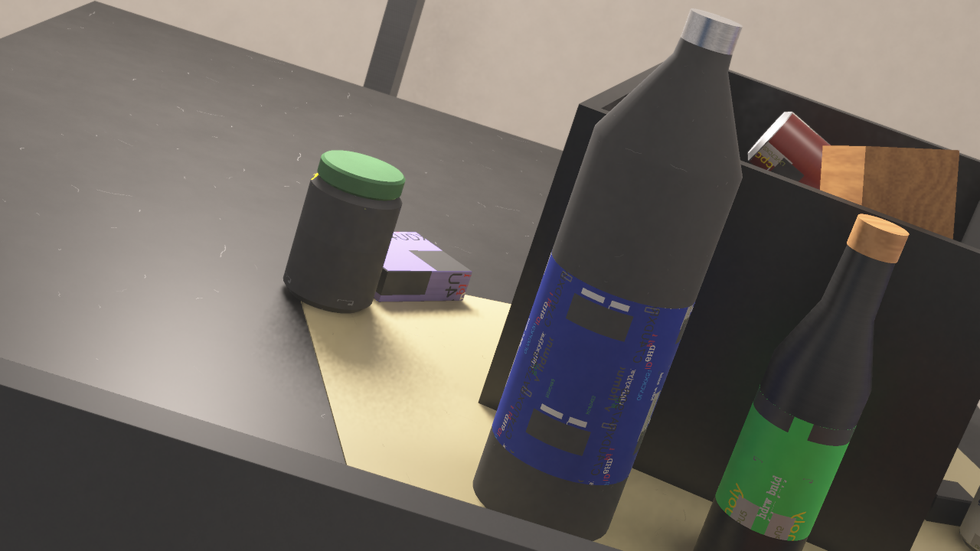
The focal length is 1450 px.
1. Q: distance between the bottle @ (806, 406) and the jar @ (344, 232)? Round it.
15 inches.
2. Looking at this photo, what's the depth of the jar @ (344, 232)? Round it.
41 inches.
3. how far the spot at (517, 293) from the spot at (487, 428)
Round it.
4 inches.
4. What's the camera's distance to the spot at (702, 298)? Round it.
37 inches.
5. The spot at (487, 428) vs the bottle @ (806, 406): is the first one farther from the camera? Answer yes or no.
Yes.
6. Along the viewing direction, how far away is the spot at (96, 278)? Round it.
39 inches.
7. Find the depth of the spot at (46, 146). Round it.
48 inches.
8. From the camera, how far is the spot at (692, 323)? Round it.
37 inches.
